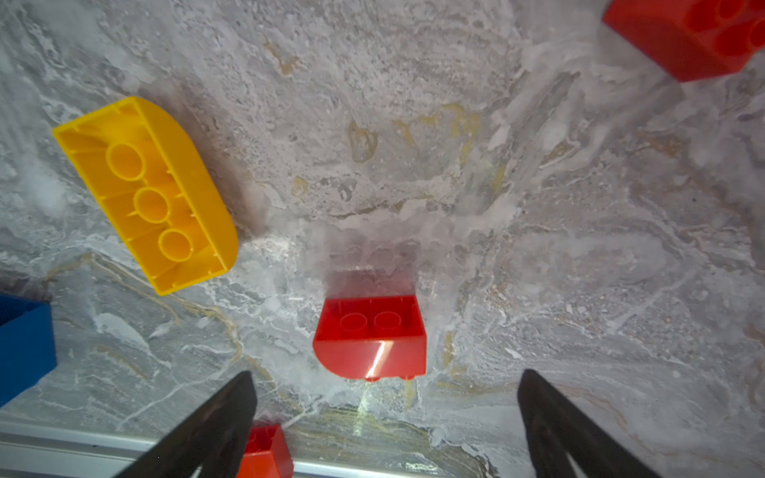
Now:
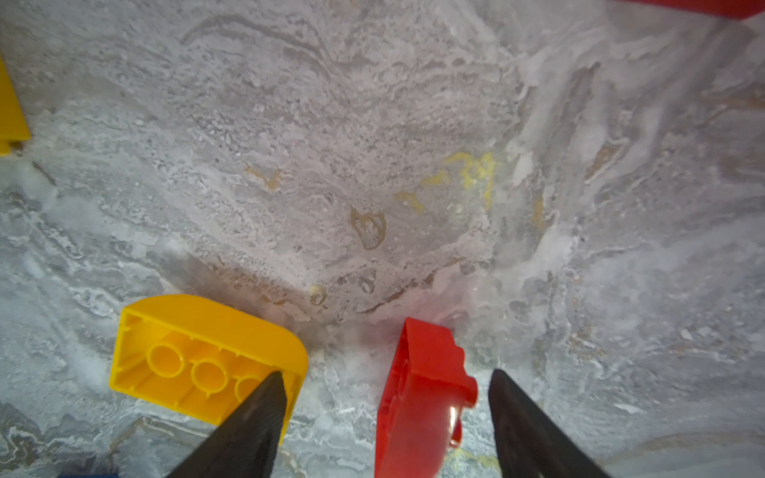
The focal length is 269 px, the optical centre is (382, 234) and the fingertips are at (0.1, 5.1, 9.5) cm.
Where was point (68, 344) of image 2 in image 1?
[25, 155]
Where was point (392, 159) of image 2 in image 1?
[399, 88]
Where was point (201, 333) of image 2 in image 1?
[176, 171]
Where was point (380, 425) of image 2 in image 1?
[324, 320]
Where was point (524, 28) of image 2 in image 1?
[536, 18]
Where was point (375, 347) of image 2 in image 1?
[337, 250]
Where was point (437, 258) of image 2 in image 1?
[410, 189]
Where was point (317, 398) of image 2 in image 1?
[272, 281]
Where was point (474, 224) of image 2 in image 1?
[448, 170]
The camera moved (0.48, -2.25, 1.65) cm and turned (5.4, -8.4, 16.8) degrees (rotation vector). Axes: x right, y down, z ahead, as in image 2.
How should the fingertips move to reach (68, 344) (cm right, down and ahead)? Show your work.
Same point in image 1: (25, 155)
Lens distortion: small, but non-square pixels can throw off triangulation
Estimated depth ~ 11.9 cm
Right of the camera ~ -13.9 cm
Down from the camera ~ 4.5 cm
From the fingertips = (right, down, depth) - fingertips = (-13.9, 4.5, 11.9) - (0.1, 5.1, 9.5) = (-14.0, -0.6, 2.4) cm
Is that point where the fingertips would close? no
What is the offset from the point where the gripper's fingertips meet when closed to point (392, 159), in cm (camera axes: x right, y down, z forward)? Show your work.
Same point in image 1: (399, 88)
Lens distortion: small, but non-square pixels can throw off triangulation
Estimated depth ~ 10.0 cm
Right of the camera ~ 0.4 cm
Down from the camera ~ -2.6 cm
From the fingertips = (right, down, depth) - fingertips = (0.4, -2.6, 10.0) - (0.1, 5.1, 9.5) = (0.3, -7.7, 0.5) cm
Is that point where the fingertips would close? no
